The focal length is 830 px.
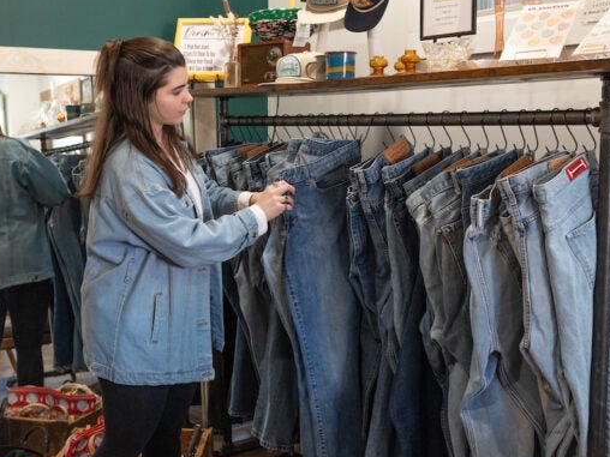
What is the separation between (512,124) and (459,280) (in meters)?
0.38

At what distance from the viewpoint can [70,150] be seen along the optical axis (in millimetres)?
3011

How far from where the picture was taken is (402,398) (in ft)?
6.74

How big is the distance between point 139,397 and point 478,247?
2.98ft

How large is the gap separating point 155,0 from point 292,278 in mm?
1477

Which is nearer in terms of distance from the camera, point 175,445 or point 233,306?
point 175,445

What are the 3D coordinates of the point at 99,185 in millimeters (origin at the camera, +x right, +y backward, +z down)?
(-507, -2036, -106)

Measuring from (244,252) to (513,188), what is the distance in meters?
1.02

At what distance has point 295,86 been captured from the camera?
238cm

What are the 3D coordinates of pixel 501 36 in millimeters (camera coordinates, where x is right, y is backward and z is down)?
(496, -2087, -485)

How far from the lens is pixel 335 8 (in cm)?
247

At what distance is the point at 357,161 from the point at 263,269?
1.38ft

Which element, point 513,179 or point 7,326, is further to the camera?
point 7,326

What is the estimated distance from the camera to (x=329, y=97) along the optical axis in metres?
2.99

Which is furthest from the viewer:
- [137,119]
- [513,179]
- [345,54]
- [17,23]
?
[17,23]

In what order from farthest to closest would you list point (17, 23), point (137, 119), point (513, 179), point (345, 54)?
point (17, 23) > point (345, 54) > point (137, 119) > point (513, 179)

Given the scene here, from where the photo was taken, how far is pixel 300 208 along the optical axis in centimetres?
219

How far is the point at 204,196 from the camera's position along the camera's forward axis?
7.21 feet

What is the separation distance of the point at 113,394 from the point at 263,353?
2.03 feet

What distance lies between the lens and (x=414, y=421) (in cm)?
207

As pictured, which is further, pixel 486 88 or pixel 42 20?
pixel 42 20

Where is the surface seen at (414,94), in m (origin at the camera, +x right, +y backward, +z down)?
(0.35, -2.61, -0.43)

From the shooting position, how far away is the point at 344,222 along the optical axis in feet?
7.41
